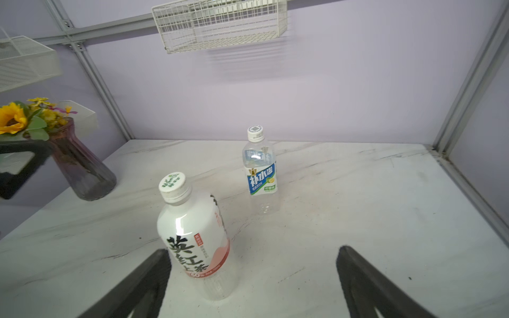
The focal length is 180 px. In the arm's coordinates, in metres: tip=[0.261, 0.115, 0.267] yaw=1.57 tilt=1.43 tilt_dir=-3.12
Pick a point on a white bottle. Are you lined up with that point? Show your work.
White bottle: pixel (193, 236)
Spot straight below the gripper: below the picture
Gap right in the picture: about -0.077 m
Gap up in the picture: about 0.064 m
Picture right, in the arm's axes = (cos(yaw), sin(yaw)) = (cos(1.57), sin(1.57)) = (0.001, 1.000)
Picture up, in the arm's axes = (-sin(yaw), cos(yaw)) = (-1.000, 0.001)
Move = gap right * picture right + gap up * picture up = -0.077 * (0.001, 1.000) + 0.064 * (-1.000, 0.001) = (-0.064, -0.077) m
New position = tip + move = (0.261, 0.115) + (-0.064, -0.077) = (0.197, 0.038) m
Length of the move = sqrt((-0.064)^2 + (-0.077)^2) = 0.100 m
Lined up (within 0.02 m)? 0.100 >= 0.02, so no
